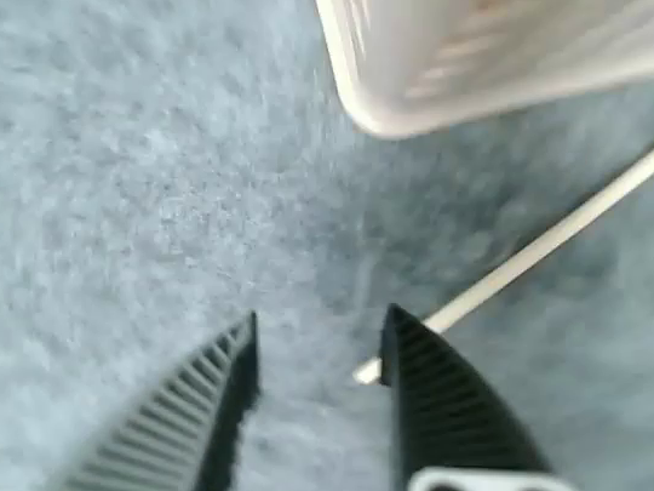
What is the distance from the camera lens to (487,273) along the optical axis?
0.164 metres

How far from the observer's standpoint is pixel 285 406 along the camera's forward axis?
16.9 cm

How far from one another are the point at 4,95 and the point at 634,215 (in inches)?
7.26

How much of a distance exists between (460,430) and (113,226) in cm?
11.6

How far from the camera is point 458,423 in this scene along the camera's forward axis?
0.091 meters

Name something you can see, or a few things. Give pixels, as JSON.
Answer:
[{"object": "basket", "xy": [495, 32]}]

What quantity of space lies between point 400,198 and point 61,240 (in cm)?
10.1

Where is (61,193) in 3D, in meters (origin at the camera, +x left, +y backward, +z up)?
(0.078, -0.159, 0.015)

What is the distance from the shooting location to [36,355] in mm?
164

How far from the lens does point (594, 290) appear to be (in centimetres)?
16.5

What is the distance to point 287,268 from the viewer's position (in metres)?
0.163

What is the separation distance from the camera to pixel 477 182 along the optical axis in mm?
160

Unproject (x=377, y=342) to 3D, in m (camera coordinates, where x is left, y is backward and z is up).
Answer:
(-0.015, -0.167, -0.029)

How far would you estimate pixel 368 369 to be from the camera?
0.168 meters

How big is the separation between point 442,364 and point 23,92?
5.40 inches
